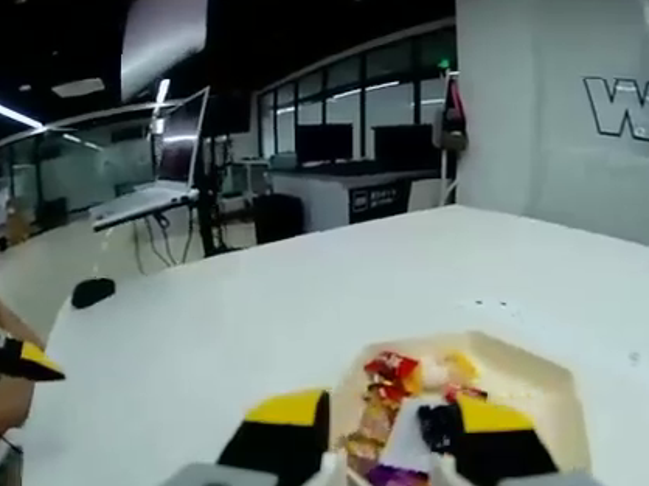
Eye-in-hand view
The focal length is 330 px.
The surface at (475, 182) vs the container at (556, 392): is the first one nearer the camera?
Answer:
no
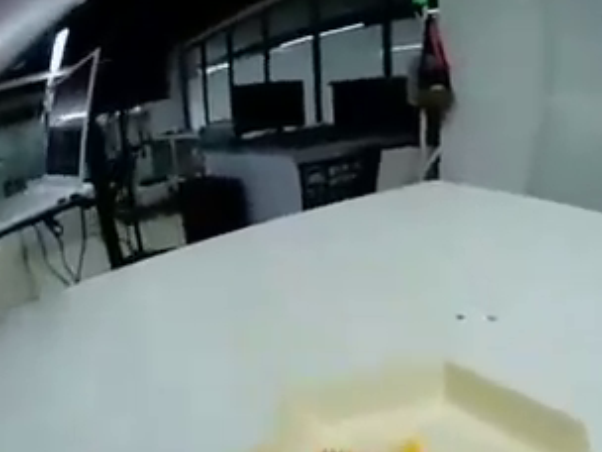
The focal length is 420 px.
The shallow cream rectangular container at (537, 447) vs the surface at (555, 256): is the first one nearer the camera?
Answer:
yes
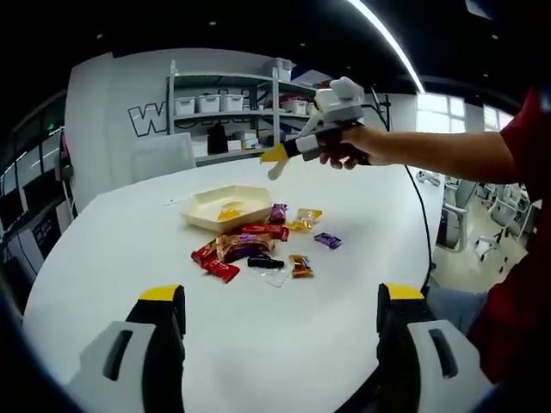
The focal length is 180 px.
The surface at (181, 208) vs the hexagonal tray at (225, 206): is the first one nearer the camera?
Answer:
no
